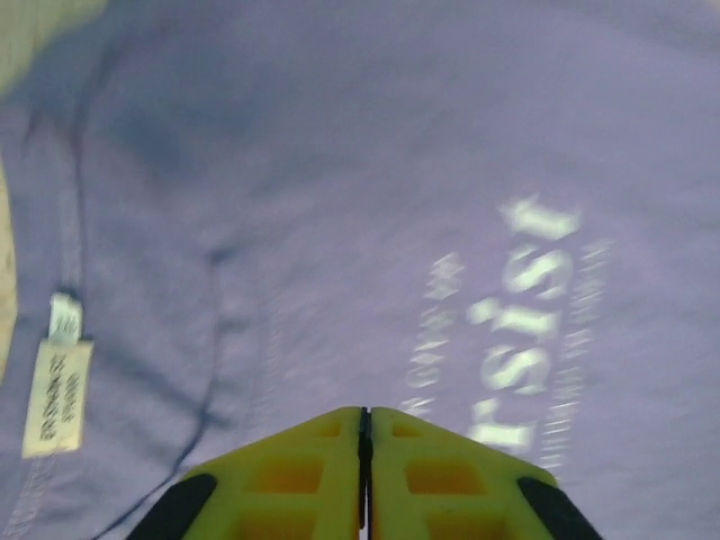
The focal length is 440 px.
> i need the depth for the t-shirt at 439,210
20.3 cm
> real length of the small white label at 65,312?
1.8 cm
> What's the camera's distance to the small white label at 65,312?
15.9 cm
